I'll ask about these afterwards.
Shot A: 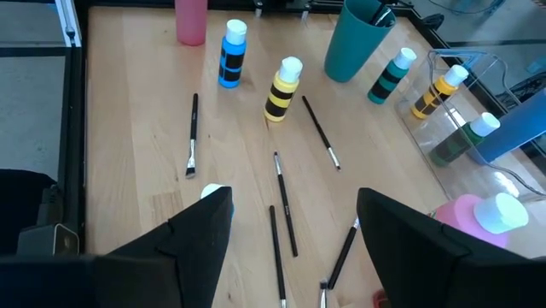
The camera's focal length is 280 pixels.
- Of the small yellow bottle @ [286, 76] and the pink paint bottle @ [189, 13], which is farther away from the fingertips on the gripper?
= pink paint bottle
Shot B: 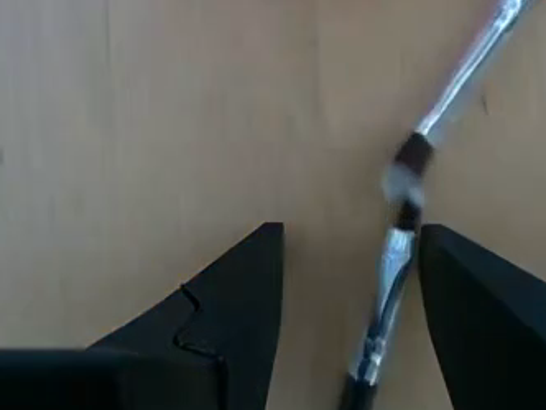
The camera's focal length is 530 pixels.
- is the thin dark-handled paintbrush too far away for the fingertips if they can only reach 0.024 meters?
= No
